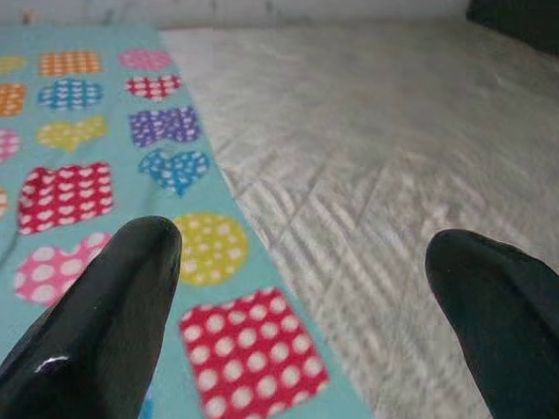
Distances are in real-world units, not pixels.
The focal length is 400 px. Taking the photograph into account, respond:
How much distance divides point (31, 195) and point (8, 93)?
36.2cm

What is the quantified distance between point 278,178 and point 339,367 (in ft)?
1.169

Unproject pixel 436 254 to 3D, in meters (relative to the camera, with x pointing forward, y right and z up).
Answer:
(0.101, 0.039, -0.011)

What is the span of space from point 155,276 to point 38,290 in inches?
19.02

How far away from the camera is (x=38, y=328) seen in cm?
6.2

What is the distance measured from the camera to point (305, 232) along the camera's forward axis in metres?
0.609

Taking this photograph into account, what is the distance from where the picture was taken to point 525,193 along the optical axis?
73.8 cm

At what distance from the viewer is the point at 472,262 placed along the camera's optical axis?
85mm

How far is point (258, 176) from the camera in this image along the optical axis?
70.5cm

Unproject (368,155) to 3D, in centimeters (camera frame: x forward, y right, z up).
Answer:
(78.7, 17.4, 10.6)

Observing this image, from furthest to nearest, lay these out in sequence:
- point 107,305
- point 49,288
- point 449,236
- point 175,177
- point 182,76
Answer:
1. point 182,76
2. point 175,177
3. point 49,288
4. point 449,236
5. point 107,305

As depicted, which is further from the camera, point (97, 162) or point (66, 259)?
point (97, 162)

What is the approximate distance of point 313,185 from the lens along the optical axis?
70.1 cm

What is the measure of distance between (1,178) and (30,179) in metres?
0.042

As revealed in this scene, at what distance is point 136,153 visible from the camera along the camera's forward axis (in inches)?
28.03

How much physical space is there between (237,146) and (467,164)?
45.4 cm

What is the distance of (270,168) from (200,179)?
0.424 ft

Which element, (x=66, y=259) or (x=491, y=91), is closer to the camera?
(x=66, y=259)

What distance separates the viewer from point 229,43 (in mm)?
1196

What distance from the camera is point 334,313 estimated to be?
1.648 ft

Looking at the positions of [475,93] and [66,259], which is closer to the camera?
[66,259]

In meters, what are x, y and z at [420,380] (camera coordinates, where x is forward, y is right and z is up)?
(0.444, 0.157, -0.191)

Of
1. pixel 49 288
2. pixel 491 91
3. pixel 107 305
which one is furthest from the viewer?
pixel 491 91
